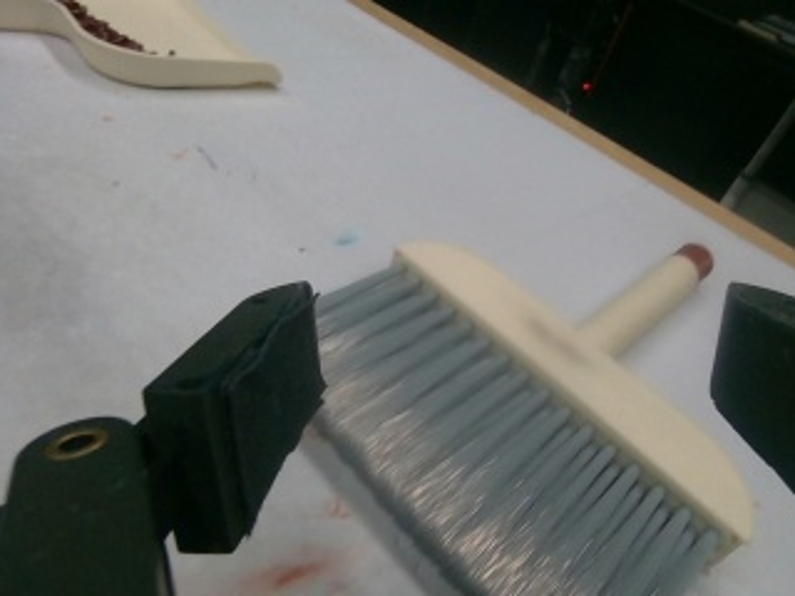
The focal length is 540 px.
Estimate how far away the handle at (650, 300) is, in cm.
25.7
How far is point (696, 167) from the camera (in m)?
1.62
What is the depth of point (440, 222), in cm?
28.7
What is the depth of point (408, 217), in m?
0.28
